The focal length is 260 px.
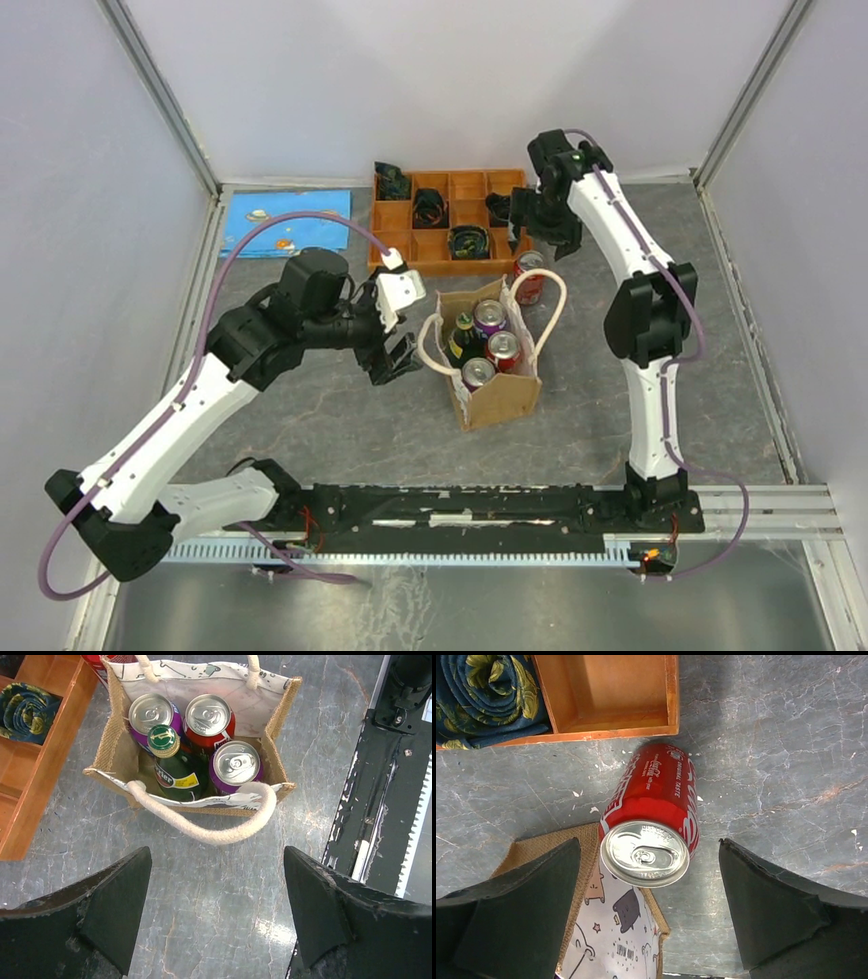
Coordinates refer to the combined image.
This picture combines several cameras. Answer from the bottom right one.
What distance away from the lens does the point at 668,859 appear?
0.518 feet

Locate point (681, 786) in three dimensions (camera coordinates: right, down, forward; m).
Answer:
(0.020, -0.020, 0.175)

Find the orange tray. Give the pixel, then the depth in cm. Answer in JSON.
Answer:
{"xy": [604, 696], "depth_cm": 21.5}

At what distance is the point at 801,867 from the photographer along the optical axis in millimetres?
297

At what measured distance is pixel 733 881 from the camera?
0.12m

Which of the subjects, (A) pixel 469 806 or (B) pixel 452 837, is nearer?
(A) pixel 469 806

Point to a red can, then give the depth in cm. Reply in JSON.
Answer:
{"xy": [651, 823], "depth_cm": 14.5}

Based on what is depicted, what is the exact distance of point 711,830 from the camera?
282 millimetres

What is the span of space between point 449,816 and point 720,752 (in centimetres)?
32.2

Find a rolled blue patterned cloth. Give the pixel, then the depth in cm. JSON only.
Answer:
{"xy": [483, 688], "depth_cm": 19.3}

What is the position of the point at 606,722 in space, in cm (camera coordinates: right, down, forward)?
(-3.5, -7.4, 20.5)

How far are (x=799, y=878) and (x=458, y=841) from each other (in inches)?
15.48

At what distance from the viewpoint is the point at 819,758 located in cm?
22.6

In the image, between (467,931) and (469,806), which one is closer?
(467,931)

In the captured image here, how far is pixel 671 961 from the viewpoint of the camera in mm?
448

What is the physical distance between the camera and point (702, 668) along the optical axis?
0.20 m

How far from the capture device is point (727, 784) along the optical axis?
0.819ft

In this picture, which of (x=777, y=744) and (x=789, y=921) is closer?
(x=789, y=921)

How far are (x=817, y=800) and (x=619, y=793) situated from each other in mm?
196

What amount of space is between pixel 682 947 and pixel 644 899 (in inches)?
5.31
